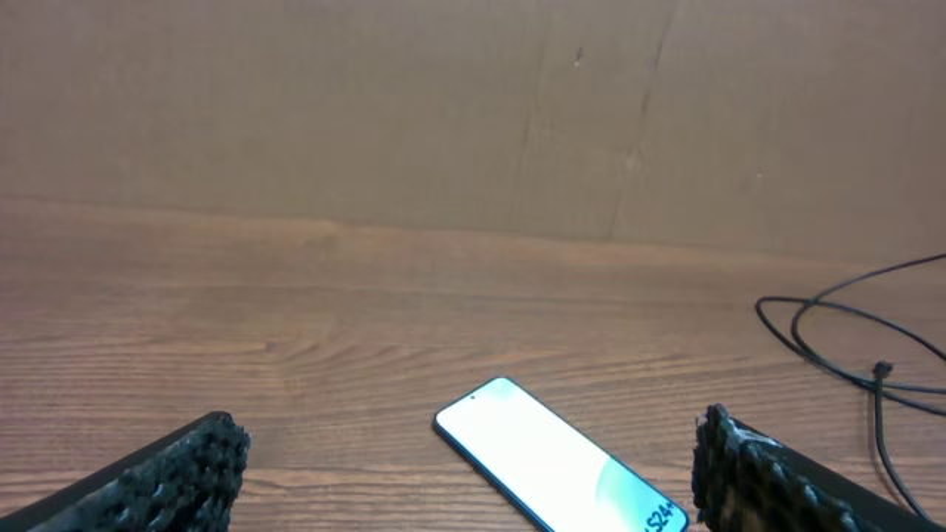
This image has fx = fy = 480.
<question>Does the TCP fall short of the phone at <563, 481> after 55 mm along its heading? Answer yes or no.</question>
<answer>yes</answer>
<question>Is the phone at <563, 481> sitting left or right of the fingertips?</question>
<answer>right</answer>
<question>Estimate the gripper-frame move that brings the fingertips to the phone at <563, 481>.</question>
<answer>right 56 mm; down 177 mm; forward 137 mm</answer>
